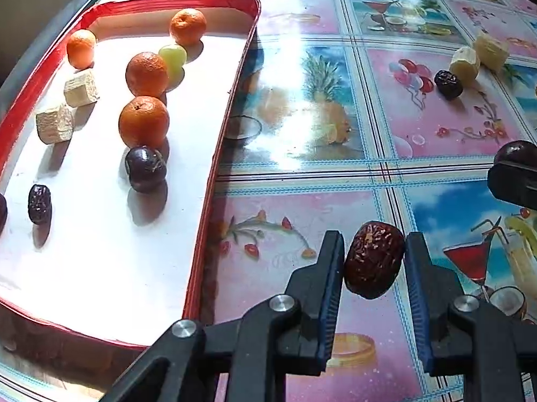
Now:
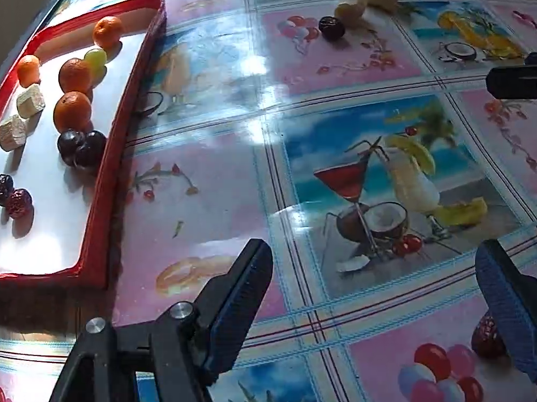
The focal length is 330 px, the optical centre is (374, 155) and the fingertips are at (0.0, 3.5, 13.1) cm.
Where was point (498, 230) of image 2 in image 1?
out of view
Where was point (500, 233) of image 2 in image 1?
out of view
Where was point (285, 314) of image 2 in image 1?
[420, 397]
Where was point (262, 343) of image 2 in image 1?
out of view
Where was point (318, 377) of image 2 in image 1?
out of view
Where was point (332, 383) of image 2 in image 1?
out of view
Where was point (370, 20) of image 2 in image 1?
[481, 81]
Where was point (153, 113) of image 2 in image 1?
[250, 144]
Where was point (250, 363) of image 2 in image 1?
out of view
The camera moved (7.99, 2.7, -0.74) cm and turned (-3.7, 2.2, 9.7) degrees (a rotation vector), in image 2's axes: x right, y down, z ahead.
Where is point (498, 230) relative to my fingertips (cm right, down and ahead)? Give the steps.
In image 1: out of view, so can't triangulate
Depth by eye: about 18.9 cm
Right of the camera: about 7.7 cm
Down from the camera: about 4.6 cm
Offset = (right, down, depth) - fingertips = (7.7, 4.6, 18.9) - (0.0, 3.5, 13.1) = (7.7, 1.1, 5.8) cm
Between the fingers? no
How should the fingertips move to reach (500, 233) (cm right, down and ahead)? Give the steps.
In image 1: out of view, so can't triangulate
Depth by eye: about 18.7 cm
Right of the camera: about 7.7 cm
Down from the camera: about 4.8 cm
Offset = (right, down, depth) - fingertips = (7.7, 4.8, 18.7) - (0.0, 3.5, 13.1) = (7.7, 1.3, 5.6) cm
Between the fingers? no
